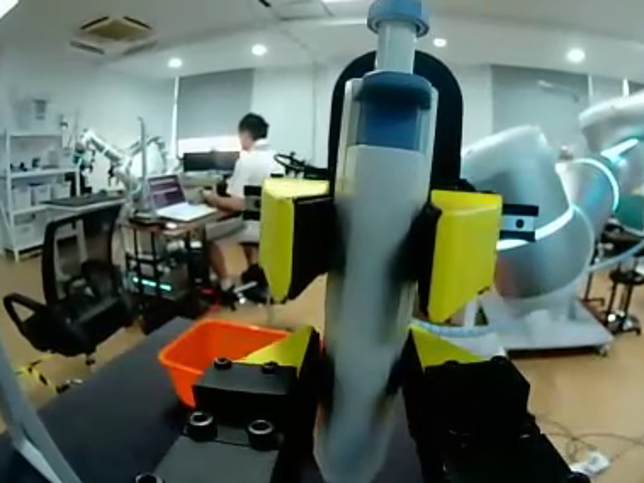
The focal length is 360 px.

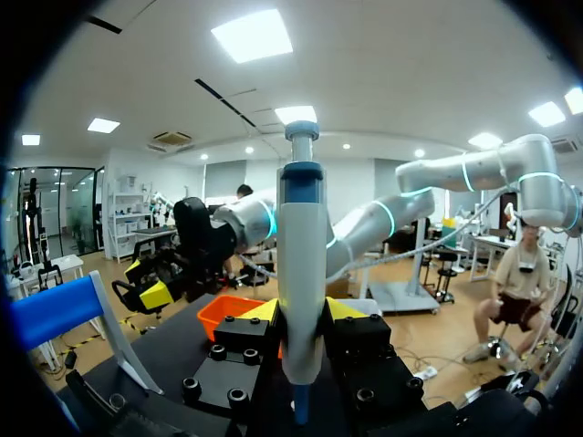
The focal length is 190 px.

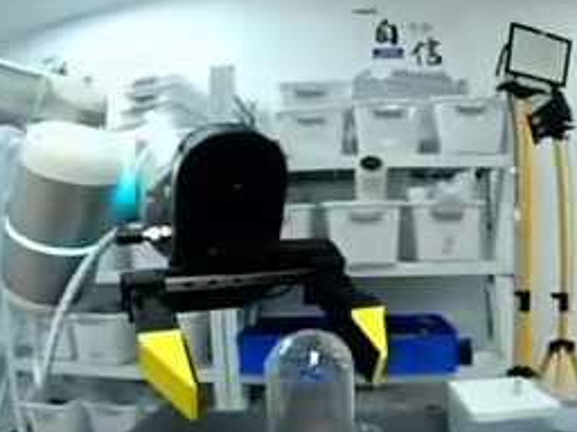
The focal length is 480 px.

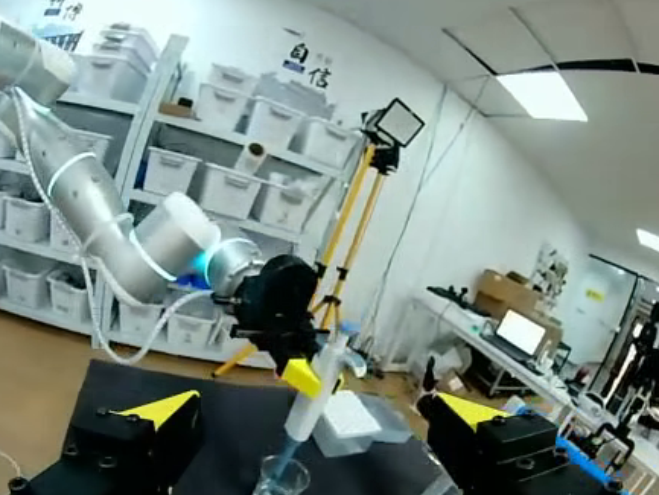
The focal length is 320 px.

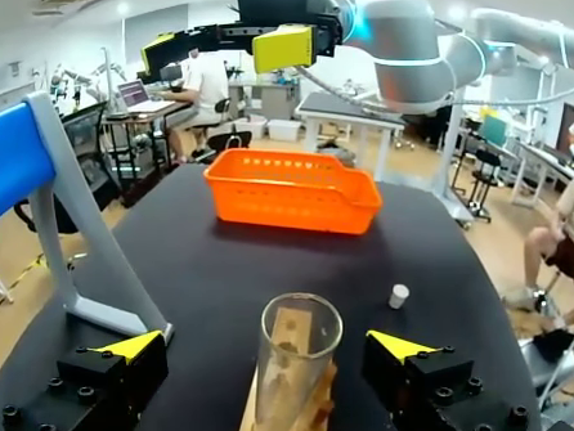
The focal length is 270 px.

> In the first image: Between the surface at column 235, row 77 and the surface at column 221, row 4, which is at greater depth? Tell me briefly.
the surface at column 235, row 77
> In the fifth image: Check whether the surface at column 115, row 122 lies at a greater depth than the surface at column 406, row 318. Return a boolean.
true
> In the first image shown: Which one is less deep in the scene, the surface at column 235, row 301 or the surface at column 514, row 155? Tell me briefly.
Going with the surface at column 514, row 155.
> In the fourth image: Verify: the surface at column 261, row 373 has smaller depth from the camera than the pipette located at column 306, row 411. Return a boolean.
false
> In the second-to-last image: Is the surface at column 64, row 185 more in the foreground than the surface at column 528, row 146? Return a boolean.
true
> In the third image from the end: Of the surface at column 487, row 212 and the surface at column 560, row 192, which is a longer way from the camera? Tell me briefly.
My answer is the surface at column 487, row 212.
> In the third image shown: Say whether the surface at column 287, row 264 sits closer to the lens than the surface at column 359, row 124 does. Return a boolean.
true
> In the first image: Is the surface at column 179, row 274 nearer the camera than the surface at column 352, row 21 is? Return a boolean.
true
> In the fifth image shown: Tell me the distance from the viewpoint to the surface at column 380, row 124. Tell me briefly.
Approximately 1.58 m.
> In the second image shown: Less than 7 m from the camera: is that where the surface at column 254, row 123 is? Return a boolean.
true
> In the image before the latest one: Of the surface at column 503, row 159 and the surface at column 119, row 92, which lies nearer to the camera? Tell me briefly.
The surface at column 119, row 92 is nearer.
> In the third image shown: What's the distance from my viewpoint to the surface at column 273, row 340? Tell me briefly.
That's 1.75 m.
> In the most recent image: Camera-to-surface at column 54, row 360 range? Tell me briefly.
I'd say 0.20 m.
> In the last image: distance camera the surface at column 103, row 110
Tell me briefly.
That's 1.06 m.
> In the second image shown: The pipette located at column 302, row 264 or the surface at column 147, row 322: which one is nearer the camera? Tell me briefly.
Going with the pipette located at column 302, row 264.
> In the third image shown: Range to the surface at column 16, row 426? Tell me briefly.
Roughly 2.18 m.
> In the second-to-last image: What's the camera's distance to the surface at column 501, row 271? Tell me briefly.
3.38 m or so.
